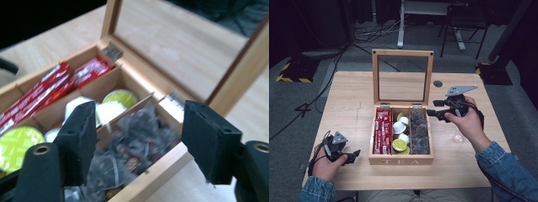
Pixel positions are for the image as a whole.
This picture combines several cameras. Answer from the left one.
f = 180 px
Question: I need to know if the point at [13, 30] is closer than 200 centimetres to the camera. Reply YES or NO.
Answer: YES

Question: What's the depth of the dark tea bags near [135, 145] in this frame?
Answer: 21.3 centimetres

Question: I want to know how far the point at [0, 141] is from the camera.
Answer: 19.9 centimetres

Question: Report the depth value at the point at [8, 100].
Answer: 25.9 centimetres

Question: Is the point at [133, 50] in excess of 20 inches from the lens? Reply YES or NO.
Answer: NO

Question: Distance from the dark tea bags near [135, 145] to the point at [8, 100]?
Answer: 20.0 centimetres

